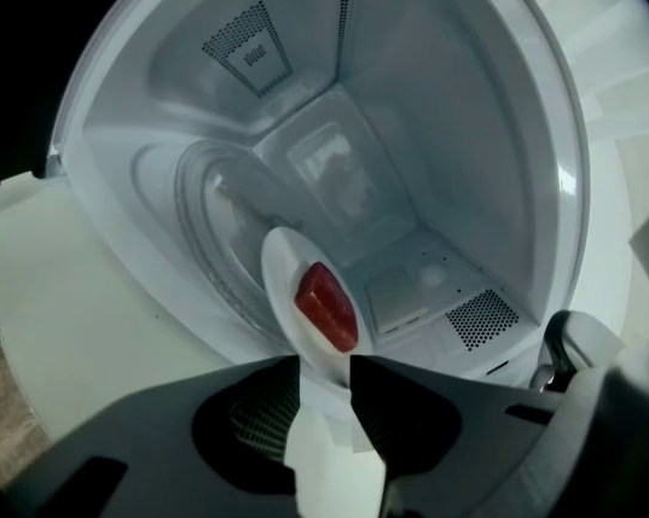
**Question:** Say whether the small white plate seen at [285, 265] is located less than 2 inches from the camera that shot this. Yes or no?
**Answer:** no

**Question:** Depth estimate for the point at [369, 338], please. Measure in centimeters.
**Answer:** roughly 17.1 centimeters

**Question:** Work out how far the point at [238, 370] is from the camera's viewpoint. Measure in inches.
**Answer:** roughly 2.8 inches

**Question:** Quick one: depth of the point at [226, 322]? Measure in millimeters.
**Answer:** roughly 77 millimeters

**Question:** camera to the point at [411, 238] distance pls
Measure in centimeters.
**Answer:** roughly 27.8 centimeters

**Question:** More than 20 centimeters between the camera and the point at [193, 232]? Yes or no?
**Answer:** no

